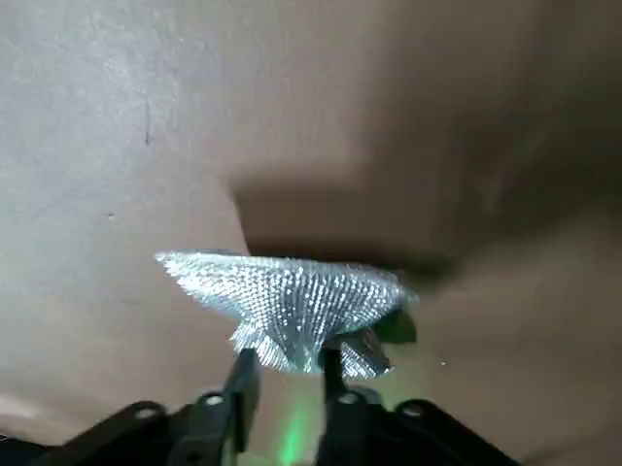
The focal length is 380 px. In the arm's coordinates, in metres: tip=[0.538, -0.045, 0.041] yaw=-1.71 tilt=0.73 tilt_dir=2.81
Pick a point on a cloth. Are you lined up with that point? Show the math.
Cloth: at (288, 299)
Where the gripper would land if lowered straight down: (291, 366)
Offset right in the picture ≈ 0.000 m
Offset up in the picture ≈ 0.044 m
Picture right, in the arm's axes = (cos(yaw), sin(yaw)) = (cos(-1.71), sin(-1.71)) = (-0.139, -0.990)
Picture up, in the arm's axes = (-sin(yaw), cos(yaw)) = (0.990, -0.139)
Move = offset right × picture right + offset up × picture up = 0.000 × (-0.139, -0.990) + 0.044 × (0.990, -0.139) = (0.044, -0.006) m
Goal = tip + move = (0.538, -0.045) + (0.044, -0.006) = (0.582, -0.051) m
Length of the move = √(0.044² + (-0.006)²) = 0.044 m
Lined up (within 0.02 m)? 0.044 ≥ 0.02, so no
